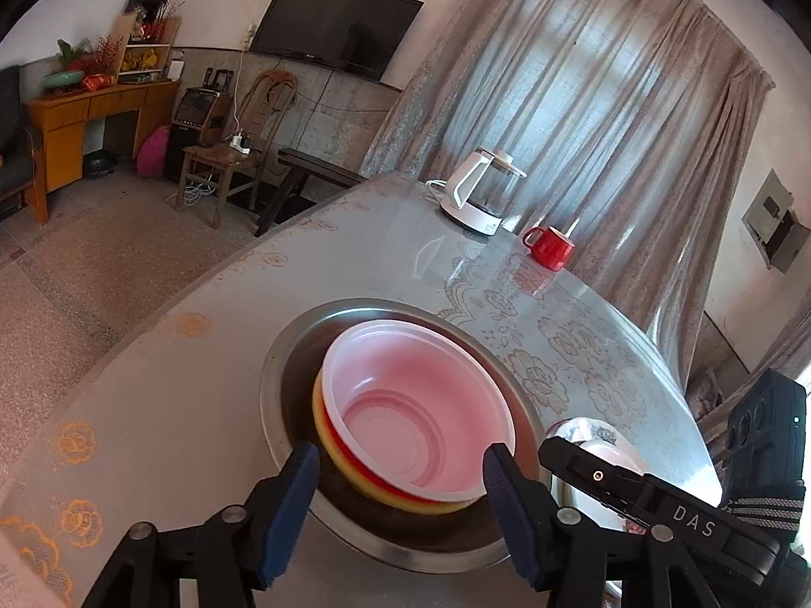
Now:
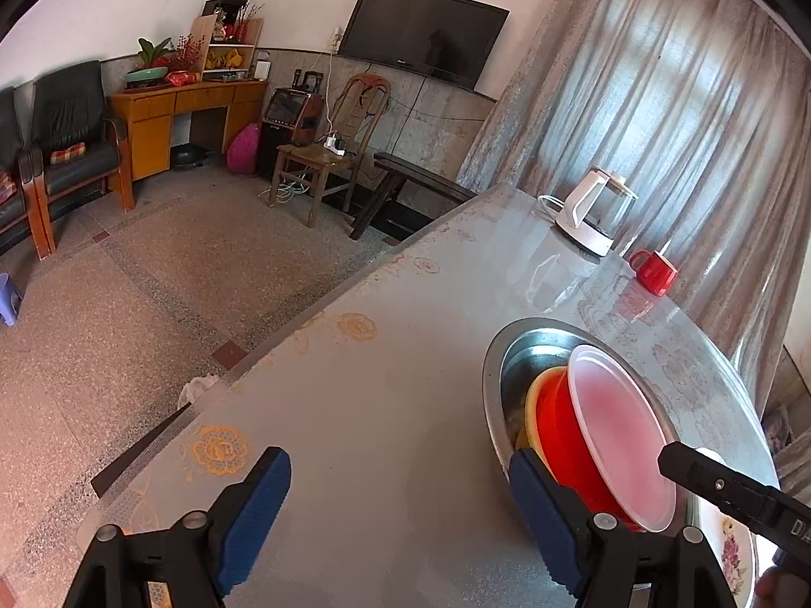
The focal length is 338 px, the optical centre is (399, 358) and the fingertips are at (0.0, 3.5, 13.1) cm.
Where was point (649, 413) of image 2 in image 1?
[490, 386]
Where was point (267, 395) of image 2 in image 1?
[111, 394]
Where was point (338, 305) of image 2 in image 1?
[181, 306]
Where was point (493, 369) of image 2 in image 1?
[277, 355]
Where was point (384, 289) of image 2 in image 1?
[225, 287]
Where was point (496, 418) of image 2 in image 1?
[270, 407]
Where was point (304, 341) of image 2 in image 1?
[145, 343]
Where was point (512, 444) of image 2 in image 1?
[289, 437]
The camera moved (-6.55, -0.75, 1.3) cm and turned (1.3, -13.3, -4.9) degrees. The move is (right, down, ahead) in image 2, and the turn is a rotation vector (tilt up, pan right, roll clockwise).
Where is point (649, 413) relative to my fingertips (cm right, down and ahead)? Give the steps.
In image 1: (490, 386)
Lens distortion: too large to triangulate
Estimated depth ≈ 17.8 cm
Right of the camera ≈ 16.7 cm
Down from the camera ≈ 3.7 cm
From the fingertips = (right, down, depth) - fingertips = (16.7, 3.7, 17.8) - (0.0, 3.5, 13.1) = (16.7, 0.2, 4.7) cm
Between the fingers? no
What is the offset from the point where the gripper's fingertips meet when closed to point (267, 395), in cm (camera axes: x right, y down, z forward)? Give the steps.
In image 1: (111, 394)
Lens distortion: too large to triangulate
Estimated depth ≈ 16.9 cm
Right of the camera ≈ -7.0 cm
Down from the camera ≈ 2.0 cm
From the fingertips = (right, down, depth) - fingertips = (-7.0, 2.0, 16.9) - (0.0, 3.5, 13.1) = (-7.0, -1.5, 3.8) cm
Between the fingers? no
